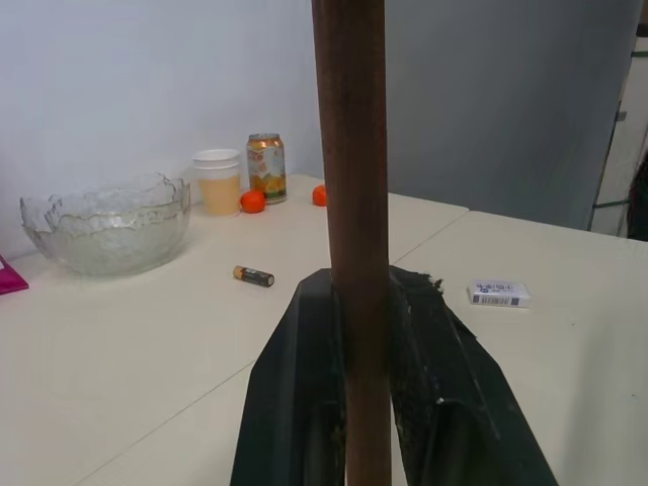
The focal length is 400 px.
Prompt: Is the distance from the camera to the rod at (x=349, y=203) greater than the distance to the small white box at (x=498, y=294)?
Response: No

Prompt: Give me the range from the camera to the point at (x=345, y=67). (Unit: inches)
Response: Its depth is about 2.7 inches.

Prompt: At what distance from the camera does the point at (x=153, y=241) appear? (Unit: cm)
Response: Looks like 45.6 centimetres.

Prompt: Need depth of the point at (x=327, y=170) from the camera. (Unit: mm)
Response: 77 millimetres, roughly.

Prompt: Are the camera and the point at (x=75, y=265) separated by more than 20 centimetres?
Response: Yes

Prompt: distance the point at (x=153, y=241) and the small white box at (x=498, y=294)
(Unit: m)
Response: Best guess: 0.371 metres.

